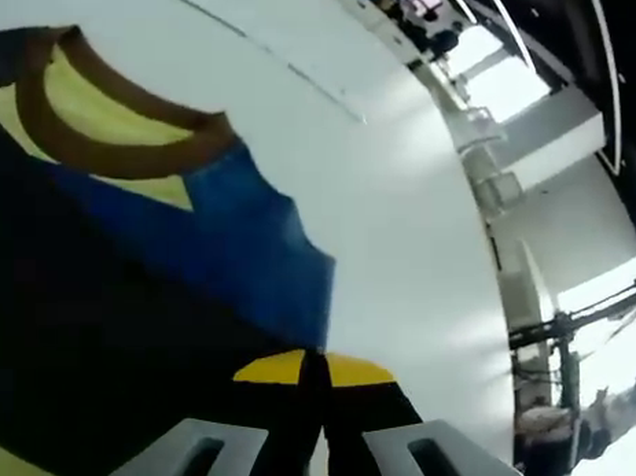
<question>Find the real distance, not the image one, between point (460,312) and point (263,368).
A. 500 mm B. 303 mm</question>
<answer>B</answer>
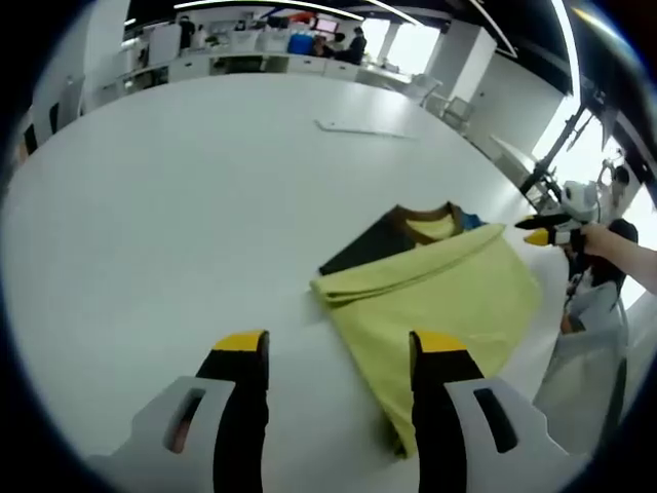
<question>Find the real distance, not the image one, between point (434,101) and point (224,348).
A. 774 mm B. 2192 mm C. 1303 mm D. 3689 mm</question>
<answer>D</answer>
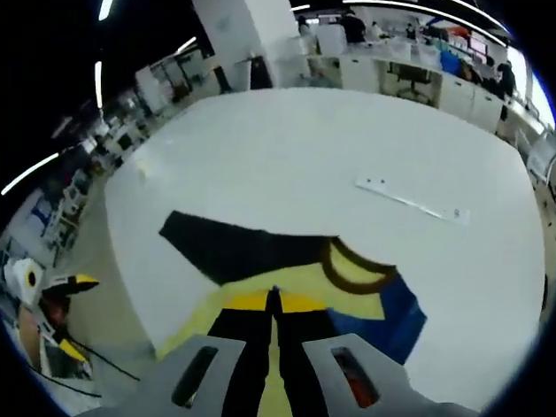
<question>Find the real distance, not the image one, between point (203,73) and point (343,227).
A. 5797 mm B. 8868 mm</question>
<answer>A</answer>
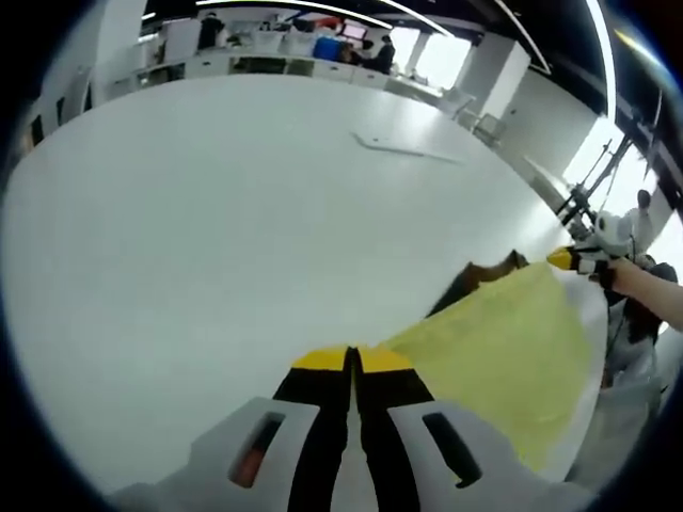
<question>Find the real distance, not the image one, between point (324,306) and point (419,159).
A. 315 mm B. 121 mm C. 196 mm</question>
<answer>A</answer>
